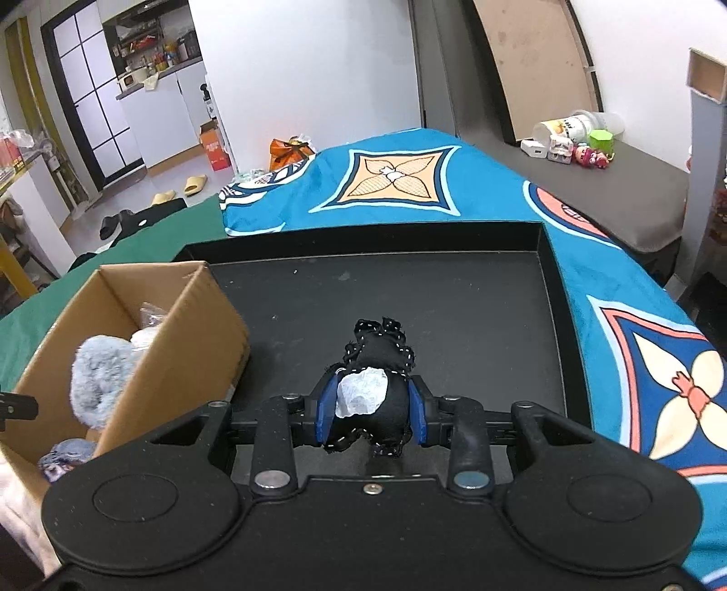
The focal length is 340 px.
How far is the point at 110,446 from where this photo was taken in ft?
0.391

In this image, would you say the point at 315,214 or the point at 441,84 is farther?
the point at 441,84

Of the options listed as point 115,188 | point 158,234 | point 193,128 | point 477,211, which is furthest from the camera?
point 115,188

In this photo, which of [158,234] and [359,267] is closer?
[359,267]

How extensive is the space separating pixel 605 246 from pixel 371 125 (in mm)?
1377

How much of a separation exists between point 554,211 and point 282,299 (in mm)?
301

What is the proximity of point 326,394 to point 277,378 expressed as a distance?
152mm

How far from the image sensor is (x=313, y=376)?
0.244 m

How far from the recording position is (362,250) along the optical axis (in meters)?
0.329

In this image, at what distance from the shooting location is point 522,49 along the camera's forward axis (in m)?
0.507

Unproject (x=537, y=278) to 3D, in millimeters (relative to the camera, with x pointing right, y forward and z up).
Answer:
(142, 269, 18)

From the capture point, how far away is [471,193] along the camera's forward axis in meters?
0.382

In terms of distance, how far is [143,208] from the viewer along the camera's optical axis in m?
1.690

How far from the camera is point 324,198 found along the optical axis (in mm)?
435

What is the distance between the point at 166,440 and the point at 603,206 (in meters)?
0.510

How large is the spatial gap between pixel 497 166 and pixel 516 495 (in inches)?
17.86

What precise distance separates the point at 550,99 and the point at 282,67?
105.8 centimetres

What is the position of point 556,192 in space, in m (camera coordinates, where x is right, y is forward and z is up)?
(0.266, 0.422, 0.156)

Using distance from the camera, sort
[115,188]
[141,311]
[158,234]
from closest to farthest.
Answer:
1. [141,311]
2. [158,234]
3. [115,188]

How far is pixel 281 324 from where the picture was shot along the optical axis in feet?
0.942

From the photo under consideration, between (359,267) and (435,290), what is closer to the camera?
(435,290)

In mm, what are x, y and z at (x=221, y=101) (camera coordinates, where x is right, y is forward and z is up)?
(-621, 1113, 811)

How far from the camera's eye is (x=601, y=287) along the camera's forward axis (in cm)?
24.7
